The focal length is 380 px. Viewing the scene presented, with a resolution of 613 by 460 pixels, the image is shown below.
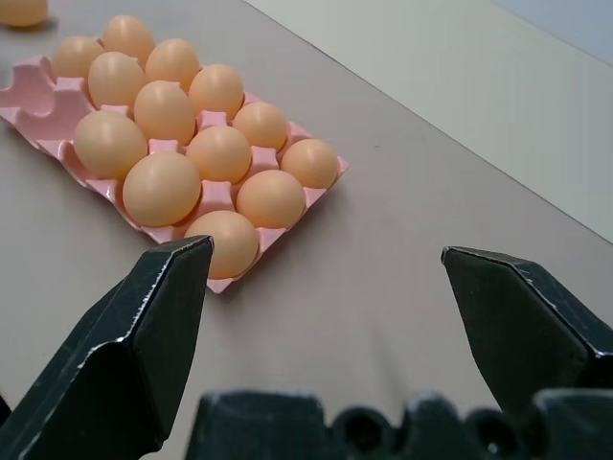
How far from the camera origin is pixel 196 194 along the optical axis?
0.221 metres

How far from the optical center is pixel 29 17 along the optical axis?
0.326 meters

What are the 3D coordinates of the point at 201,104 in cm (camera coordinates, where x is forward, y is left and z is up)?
(27.1, 7.2, 9.0)

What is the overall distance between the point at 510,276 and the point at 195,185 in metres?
0.183

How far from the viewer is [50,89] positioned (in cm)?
26.9

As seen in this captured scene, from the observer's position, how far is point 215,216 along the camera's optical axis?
210 millimetres

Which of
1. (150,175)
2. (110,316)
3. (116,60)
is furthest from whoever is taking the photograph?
(116,60)

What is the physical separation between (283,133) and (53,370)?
0.773ft

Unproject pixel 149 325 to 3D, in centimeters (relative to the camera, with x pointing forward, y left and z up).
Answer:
(6.1, 2.4, -1.5)

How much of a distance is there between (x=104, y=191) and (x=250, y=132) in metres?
0.099

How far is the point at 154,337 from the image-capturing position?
6.3cm

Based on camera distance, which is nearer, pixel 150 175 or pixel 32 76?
pixel 150 175

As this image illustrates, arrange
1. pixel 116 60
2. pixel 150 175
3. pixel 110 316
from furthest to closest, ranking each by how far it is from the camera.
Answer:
pixel 116 60 → pixel 150 175 → pixel 110 316

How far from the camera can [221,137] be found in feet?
0.778

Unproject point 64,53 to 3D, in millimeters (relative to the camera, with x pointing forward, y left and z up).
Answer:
(267, 169, 126)

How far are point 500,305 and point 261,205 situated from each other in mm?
164

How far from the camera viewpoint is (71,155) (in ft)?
0.749

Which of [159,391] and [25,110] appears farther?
[25,110]

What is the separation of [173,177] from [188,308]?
0.481ft

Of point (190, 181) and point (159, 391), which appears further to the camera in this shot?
point (190, 181)

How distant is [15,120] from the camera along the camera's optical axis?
240 mm

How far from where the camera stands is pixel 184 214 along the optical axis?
0.711 ft
